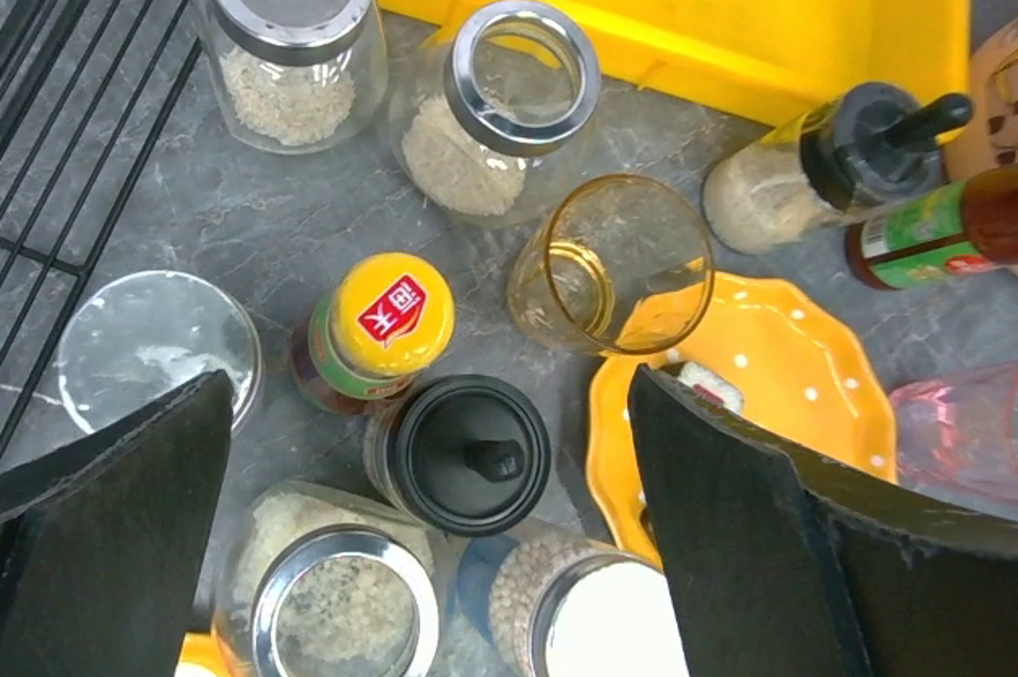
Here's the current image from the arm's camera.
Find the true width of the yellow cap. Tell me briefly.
About 32 mm.
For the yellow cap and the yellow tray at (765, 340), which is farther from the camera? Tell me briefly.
The yellow tray, I'd say.
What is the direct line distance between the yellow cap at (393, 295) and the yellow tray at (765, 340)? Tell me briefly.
They're about 309 mm apart.
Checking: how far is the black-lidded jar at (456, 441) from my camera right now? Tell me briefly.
About 262 mm.
